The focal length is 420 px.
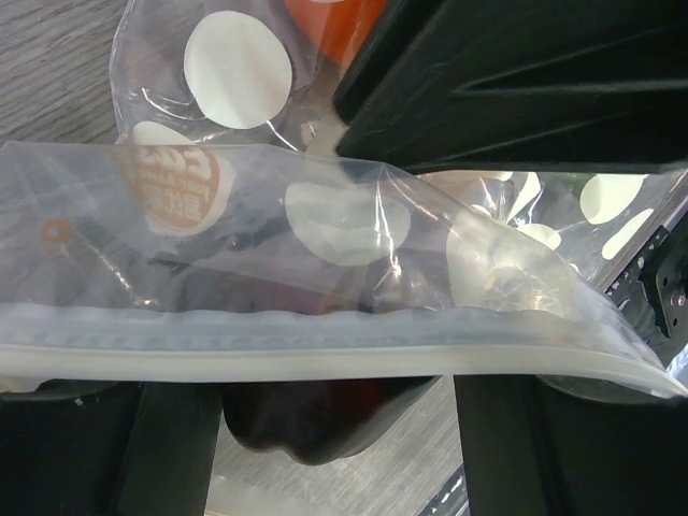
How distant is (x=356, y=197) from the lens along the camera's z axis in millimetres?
106

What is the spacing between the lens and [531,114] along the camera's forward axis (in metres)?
0.093

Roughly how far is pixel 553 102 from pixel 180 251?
0.092 m

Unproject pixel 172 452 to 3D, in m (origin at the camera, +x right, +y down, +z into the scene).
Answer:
(-0.031, 0.035, 0.076)

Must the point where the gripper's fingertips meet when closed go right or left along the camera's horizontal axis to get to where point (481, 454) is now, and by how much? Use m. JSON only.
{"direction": "right", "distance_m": 0.030}

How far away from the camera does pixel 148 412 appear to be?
0.224ft

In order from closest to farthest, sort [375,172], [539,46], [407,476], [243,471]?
1. [539,46]
2. [375,172]
3. [243,471]
4. [407,476]

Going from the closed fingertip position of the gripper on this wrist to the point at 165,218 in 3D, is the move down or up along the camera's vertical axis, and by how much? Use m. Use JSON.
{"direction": "up", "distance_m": 0.027}

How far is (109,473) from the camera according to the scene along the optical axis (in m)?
0.060

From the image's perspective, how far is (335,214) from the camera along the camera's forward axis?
10.6 cm

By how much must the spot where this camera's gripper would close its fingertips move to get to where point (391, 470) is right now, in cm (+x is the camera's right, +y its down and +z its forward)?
(2.5, 8.6, 5.5)

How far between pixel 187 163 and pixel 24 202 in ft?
0.160

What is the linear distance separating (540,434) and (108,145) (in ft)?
0.413

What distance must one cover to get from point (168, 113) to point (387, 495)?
0.193 meters

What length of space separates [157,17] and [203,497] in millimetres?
136

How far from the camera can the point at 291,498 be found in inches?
7.01

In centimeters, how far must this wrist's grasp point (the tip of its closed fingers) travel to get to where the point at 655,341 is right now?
29.5

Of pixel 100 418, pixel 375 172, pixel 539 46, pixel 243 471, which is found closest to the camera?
pixel 100 418

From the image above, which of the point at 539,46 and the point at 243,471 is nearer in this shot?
the point at 539,46

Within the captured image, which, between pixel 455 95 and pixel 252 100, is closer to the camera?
pixel 455 95

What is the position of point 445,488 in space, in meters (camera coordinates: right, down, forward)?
(0.055, 0.123, 0.226)

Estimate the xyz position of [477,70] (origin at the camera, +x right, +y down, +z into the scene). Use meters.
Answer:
(0.025, -0.036, 0.079)

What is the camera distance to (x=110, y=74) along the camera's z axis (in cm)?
12.7

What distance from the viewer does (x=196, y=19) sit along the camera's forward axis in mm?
133

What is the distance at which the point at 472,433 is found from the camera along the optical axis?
9.1 cm

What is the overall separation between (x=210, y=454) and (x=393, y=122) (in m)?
0.087

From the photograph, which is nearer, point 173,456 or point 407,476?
point 173,456
